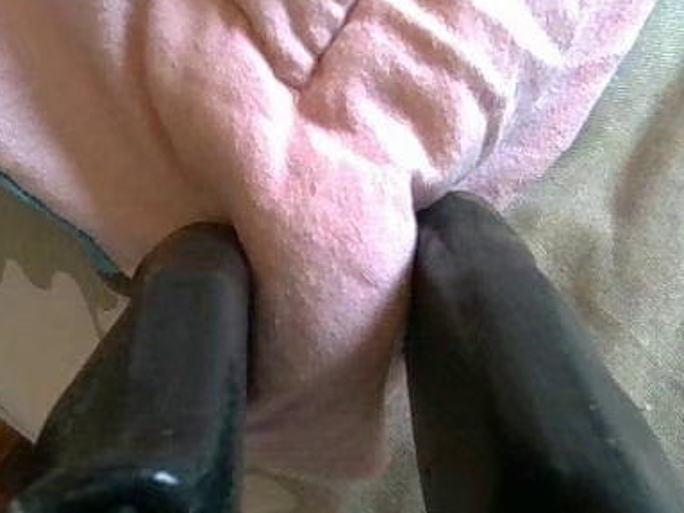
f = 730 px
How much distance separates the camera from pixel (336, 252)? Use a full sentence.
The range from the camera to pixel (336, 252) is 7.5 centimeters.
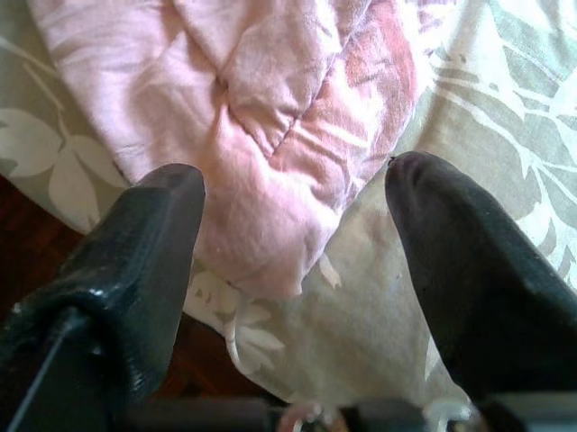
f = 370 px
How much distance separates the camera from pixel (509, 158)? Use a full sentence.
The range from the camera to pixel (509, 158) is 15.0 centimeters.
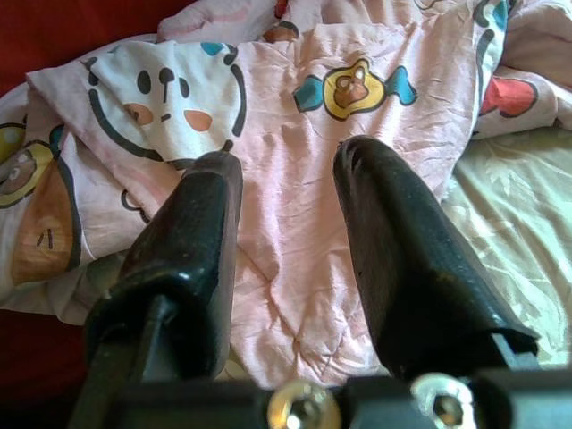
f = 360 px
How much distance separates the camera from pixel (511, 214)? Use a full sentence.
The range from the camera to pixel (511, 214) is 35.4 centimeters.
